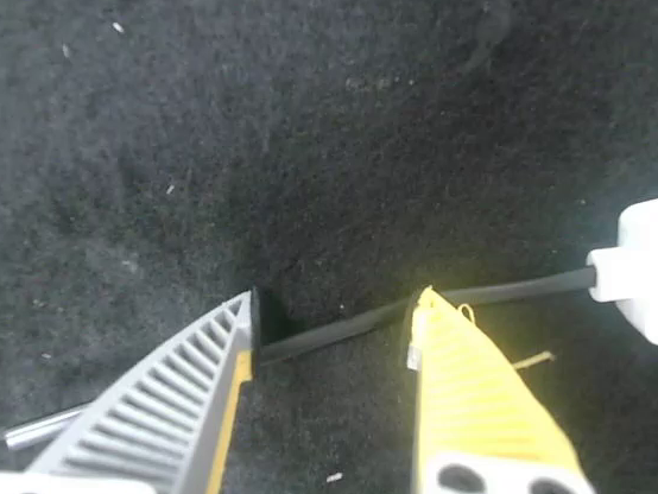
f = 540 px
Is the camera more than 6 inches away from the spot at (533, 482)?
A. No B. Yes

A

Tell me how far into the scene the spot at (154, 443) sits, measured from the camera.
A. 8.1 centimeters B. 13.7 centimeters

A

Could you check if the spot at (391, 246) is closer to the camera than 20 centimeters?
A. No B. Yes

B

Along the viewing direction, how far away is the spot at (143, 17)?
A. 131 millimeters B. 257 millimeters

A

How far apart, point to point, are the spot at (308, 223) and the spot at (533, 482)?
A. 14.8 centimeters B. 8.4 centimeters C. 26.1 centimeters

B

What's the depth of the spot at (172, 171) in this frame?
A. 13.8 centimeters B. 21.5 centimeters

A

